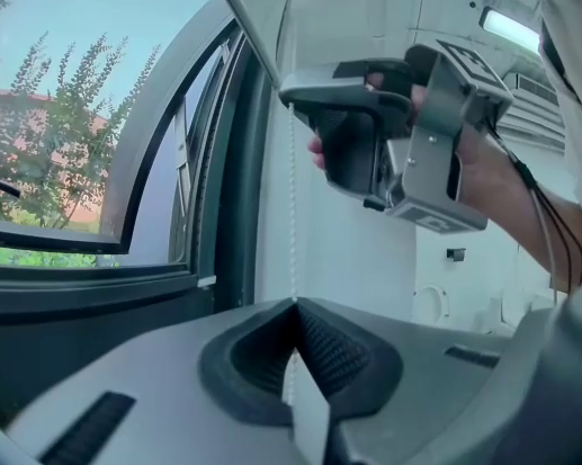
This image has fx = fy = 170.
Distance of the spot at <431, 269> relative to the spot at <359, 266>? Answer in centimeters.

Roughly 183.6 centimeters.

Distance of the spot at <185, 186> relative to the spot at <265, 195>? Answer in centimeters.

Roughly 13.1 centimeters.

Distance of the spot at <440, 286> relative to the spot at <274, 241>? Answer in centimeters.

Roughly 184.5 centimeters.

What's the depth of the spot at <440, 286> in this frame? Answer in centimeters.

Roughly 128.0 centimeters.

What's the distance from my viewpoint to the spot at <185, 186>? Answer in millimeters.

Roughly 240 millimeters.

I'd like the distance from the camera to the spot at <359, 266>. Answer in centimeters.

Roughly 21.7 centimeters.

